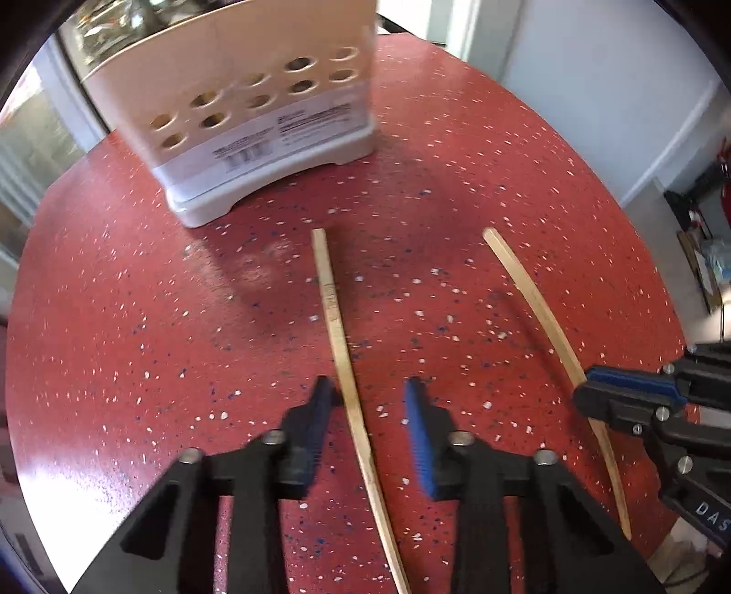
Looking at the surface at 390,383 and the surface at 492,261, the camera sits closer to the surface at 390,383.
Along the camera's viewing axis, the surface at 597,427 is 10.9 cm out.
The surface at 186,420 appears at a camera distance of 12.8 cm.
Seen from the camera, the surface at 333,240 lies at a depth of 16.3 cm.
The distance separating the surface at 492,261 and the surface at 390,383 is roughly 9.6 cm.
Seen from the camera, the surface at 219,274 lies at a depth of 15.6 cm.
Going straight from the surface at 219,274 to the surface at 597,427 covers 24.2 cm.
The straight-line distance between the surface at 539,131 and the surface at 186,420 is 39.0 cm.
